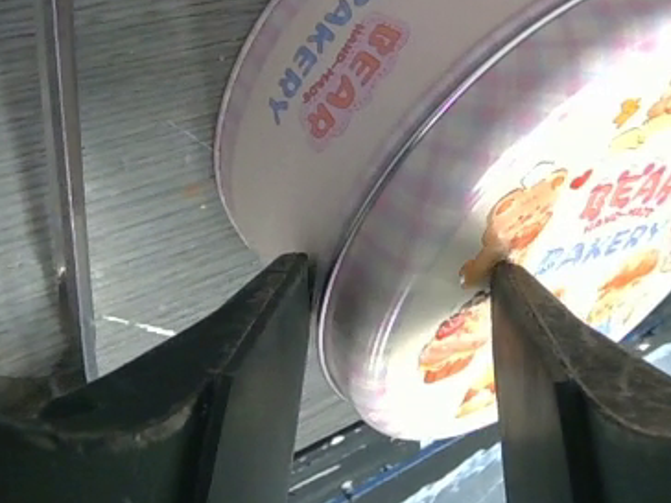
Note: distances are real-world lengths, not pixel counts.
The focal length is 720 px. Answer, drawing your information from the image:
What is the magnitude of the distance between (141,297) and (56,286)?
0.024 meters

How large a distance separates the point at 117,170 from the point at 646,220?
0.126 m

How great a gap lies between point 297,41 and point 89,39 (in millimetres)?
41

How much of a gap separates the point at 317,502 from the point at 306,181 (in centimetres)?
25.4

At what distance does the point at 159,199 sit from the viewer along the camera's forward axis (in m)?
0.182

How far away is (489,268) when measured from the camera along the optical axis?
0.143m

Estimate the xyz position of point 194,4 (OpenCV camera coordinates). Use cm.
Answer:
(-2.9, -5.2, 15.0)

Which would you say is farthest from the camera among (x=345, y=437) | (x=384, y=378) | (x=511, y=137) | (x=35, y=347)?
(x=345, y=437)

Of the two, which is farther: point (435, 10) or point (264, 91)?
point (264, 91)

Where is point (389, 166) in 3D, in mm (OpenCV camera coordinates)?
(10, -15, 127)

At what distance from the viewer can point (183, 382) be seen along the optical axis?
87 mm

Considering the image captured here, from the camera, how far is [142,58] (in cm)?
15.3

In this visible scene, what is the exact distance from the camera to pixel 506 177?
0.123 m

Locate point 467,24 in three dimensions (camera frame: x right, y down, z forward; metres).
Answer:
(0.023, -0.040, 0.124)

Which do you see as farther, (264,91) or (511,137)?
(264,91)

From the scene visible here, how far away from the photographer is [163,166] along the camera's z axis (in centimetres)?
17.6

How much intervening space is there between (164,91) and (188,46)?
0.038 ft

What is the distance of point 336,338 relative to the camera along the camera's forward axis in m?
0.145

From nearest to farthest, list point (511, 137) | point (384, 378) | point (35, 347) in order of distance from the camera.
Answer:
point (511, 137) → point (384, 378) → point (35, 347)

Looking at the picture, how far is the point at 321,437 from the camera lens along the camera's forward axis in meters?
0.321

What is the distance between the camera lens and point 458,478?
1.474 feet
